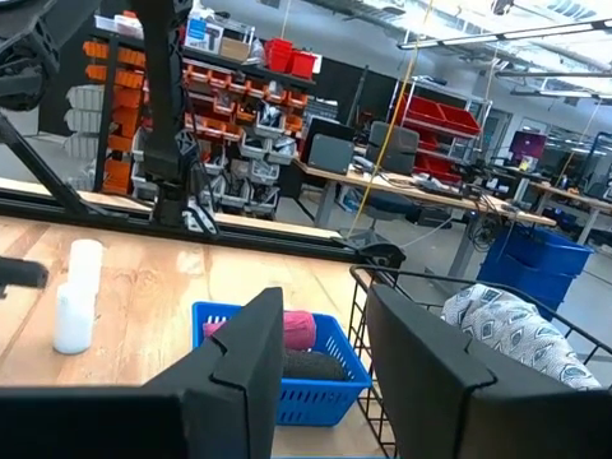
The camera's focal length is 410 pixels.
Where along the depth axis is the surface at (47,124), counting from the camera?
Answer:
3497 mm
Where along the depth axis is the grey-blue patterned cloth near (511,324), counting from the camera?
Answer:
380 mm
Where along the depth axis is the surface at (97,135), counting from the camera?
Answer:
2381 mm
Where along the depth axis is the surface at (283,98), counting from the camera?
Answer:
2214 mm
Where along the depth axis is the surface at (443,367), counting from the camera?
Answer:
66 mm
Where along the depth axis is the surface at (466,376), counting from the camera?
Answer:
62 mm
